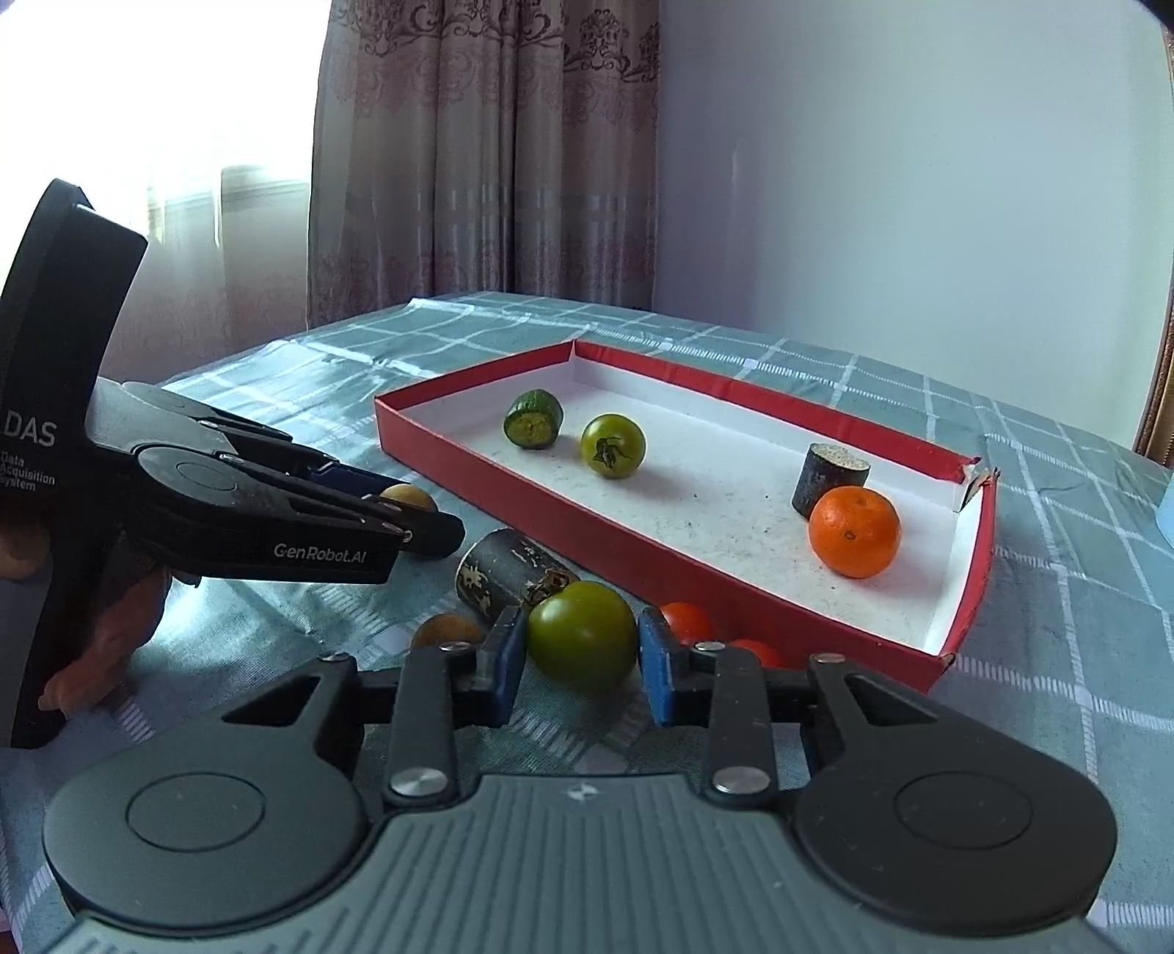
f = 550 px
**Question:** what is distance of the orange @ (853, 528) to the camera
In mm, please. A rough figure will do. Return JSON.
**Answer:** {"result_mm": 217}

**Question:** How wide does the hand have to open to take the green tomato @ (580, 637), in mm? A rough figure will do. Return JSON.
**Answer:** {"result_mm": 28}

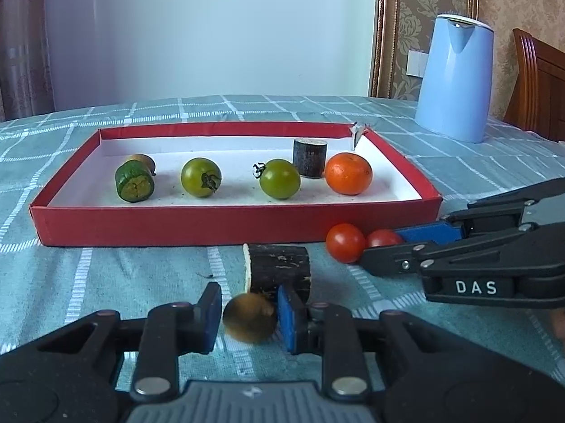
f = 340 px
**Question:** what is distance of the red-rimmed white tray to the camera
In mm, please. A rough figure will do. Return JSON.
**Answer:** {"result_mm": 204}

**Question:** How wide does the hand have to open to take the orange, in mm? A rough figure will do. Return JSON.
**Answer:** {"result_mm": 45}

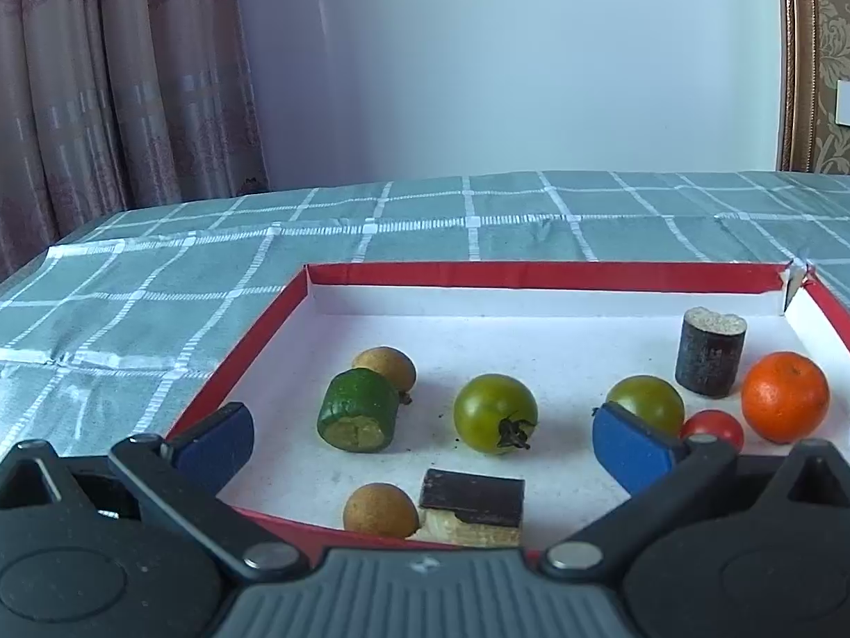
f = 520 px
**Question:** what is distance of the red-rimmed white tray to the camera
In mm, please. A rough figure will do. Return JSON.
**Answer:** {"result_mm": 292}

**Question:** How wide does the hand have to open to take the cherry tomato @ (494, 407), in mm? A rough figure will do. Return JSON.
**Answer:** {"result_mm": 34}

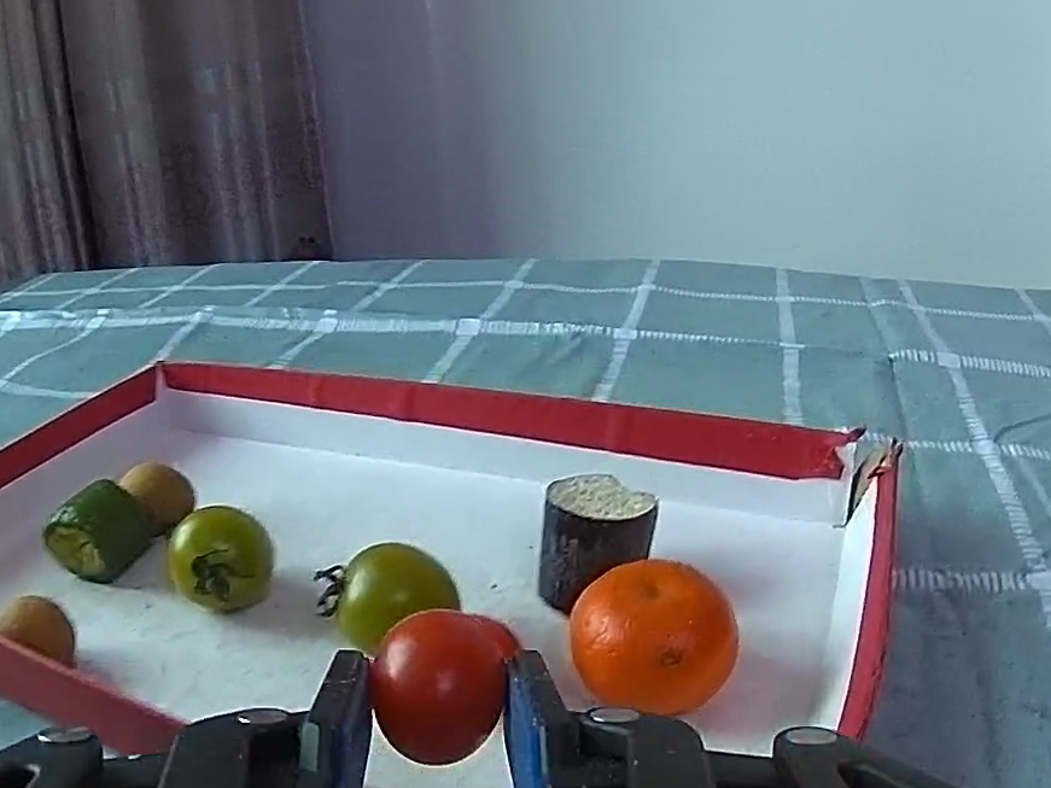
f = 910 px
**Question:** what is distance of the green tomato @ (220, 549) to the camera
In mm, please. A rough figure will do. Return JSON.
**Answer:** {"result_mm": 276}

